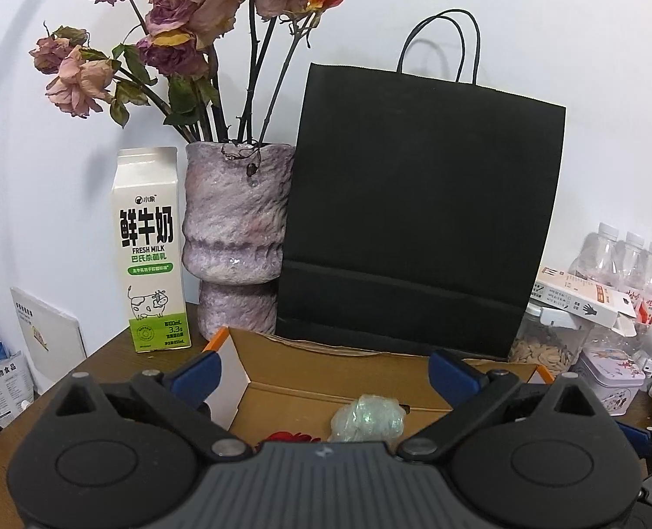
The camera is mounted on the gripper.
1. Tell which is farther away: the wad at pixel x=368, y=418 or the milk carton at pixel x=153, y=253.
milk carton
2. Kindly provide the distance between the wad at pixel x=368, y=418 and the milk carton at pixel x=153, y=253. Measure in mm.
262
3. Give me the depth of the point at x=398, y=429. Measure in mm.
223
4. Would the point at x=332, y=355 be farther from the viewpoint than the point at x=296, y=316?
nope
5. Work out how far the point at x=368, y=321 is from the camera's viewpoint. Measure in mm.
320
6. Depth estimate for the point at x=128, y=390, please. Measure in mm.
81
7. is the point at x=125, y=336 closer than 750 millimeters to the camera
yep
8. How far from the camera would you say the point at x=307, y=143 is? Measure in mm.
286
